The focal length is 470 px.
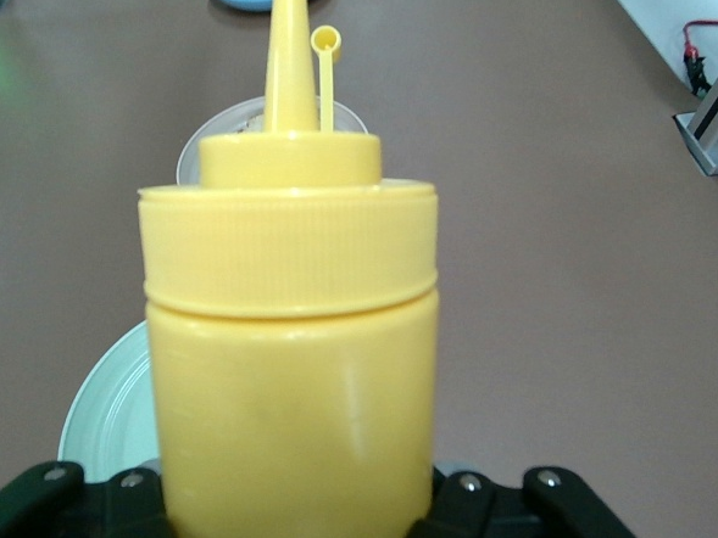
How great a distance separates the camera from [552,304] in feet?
1.26

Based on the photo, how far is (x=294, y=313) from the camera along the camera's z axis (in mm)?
73

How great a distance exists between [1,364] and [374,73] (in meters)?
0.49

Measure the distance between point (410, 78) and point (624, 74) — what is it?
247mm

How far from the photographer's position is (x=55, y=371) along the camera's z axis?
1.254 ft

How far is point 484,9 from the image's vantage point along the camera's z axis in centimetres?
64.3

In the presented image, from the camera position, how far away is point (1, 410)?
36.7 centimetres

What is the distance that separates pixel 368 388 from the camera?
80mm

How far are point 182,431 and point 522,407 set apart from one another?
308 mm

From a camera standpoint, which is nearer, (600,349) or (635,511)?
(635,511)

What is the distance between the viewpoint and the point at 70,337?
1.311 ft

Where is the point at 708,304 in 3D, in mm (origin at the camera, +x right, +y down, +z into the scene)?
(278, 28, 376)

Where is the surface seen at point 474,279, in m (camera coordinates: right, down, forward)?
(0.099, 0.009, 0.405)

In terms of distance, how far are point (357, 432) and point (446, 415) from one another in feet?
0.92

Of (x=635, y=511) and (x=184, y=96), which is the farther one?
(x=184, y=96)

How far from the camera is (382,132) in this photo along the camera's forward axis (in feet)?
1.70

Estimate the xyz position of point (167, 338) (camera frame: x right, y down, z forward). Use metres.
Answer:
(-0.032, 0.012, 0.078)

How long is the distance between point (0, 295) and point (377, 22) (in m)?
0.55

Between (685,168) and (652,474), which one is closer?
(652,474)

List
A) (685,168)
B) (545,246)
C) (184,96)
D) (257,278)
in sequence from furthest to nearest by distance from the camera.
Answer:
(184,96)
(685,168)
(545,246)
(257,278)

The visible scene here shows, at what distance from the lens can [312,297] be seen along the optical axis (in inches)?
2.88

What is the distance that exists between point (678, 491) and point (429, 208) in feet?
0.89

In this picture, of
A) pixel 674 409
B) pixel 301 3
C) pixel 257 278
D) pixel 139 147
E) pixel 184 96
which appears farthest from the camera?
pixel 184 96
